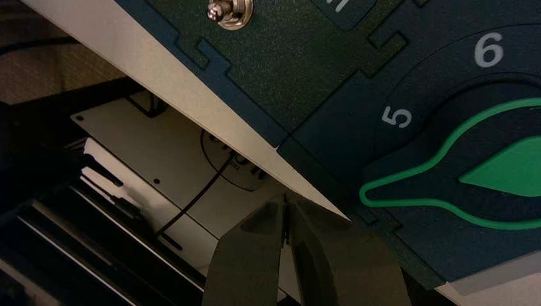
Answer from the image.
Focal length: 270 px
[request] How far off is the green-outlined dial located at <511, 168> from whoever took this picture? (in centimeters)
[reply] I'd say 7.8 centimeters.
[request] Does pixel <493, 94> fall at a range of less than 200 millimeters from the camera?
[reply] Yes.
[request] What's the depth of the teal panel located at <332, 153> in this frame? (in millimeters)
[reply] Somewhere near 115 millimeters.
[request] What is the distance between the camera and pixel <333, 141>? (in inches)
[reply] Roughly 4.4 inches.
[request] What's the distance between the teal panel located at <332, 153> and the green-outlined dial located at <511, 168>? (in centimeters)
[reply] That's roughly 5.7 centimeters.
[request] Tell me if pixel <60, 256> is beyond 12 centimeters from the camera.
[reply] Yes.
